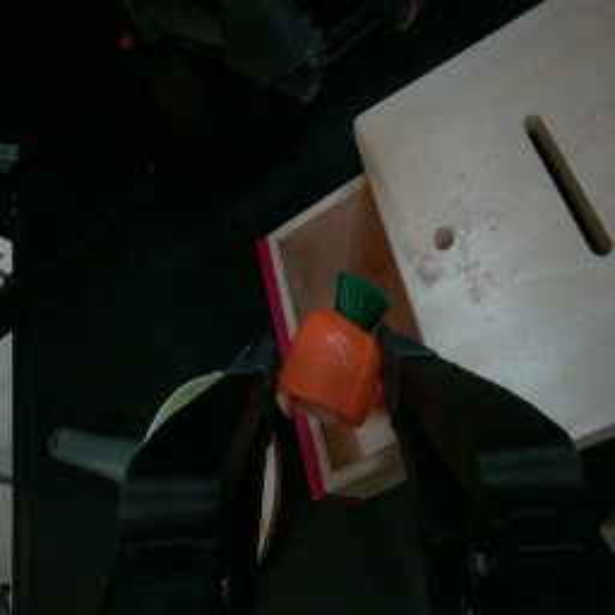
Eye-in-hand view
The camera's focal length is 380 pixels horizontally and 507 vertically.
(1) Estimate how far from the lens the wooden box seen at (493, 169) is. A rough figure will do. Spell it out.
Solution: seventeen centimetres
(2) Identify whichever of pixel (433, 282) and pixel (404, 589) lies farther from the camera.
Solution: pixel (404, 589)
